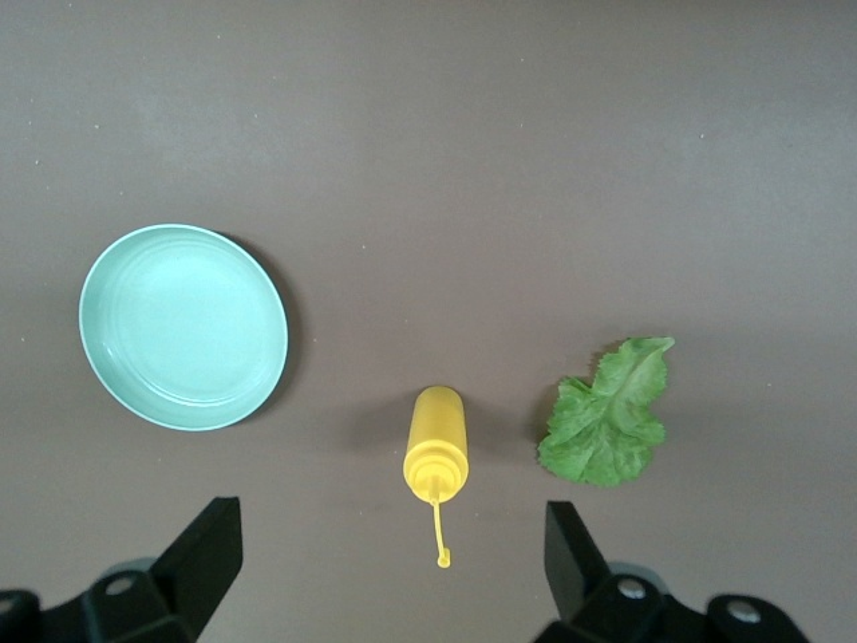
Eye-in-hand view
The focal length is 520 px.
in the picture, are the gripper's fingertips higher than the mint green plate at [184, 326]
no
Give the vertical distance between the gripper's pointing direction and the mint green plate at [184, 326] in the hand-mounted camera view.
1.8 centimetres up
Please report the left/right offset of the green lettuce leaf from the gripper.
18.4 centimetres right
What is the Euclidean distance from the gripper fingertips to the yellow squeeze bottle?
18.4 centimetres
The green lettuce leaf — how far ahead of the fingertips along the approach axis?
32.3 centimetres
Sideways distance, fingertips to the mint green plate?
22.6 centimetres left
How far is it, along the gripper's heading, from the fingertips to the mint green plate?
34.3 centimetres
